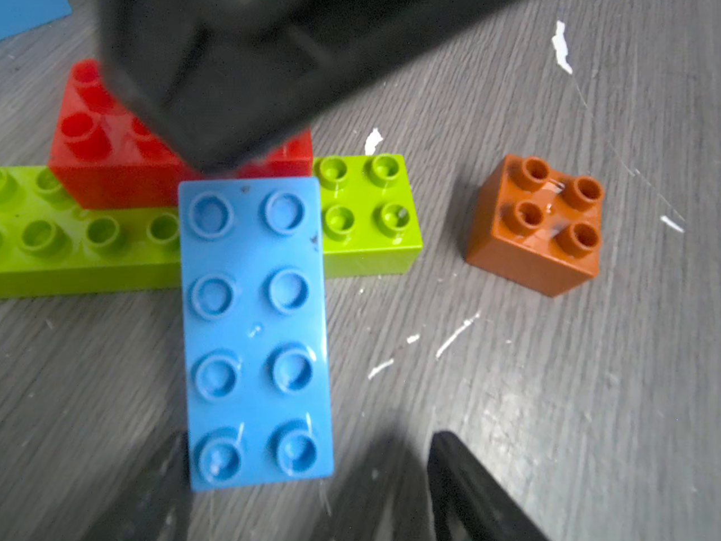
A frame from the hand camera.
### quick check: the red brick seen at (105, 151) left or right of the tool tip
left

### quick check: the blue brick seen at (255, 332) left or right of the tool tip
left

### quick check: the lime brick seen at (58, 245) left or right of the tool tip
left

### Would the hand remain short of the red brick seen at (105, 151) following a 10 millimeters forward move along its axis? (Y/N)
Y

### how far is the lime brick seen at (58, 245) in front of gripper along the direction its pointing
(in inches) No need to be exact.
1

